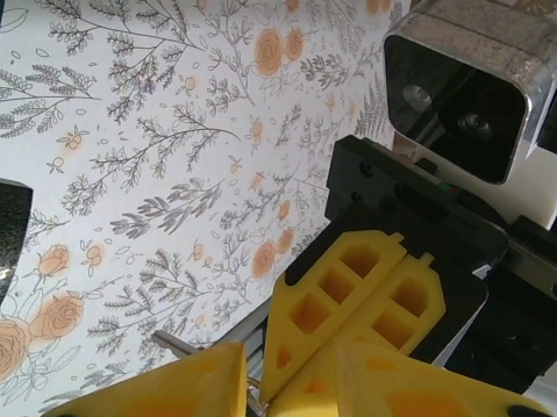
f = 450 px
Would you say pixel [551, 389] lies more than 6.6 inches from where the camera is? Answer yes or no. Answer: Yes
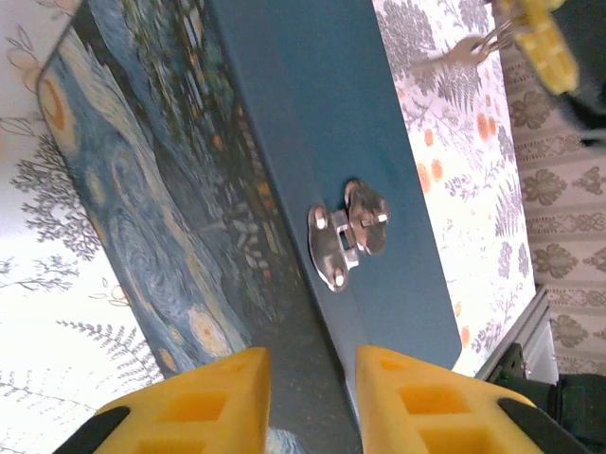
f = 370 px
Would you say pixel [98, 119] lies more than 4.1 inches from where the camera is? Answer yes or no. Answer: Yes
